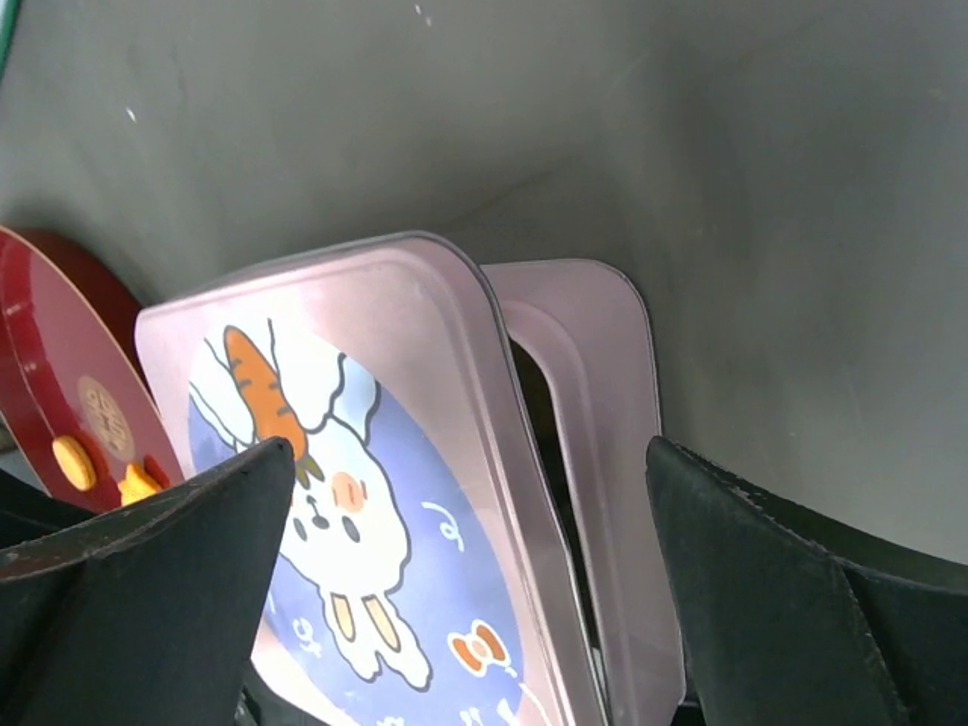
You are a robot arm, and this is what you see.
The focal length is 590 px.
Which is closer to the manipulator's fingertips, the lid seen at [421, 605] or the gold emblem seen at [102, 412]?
lid
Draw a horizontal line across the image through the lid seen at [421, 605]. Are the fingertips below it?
no
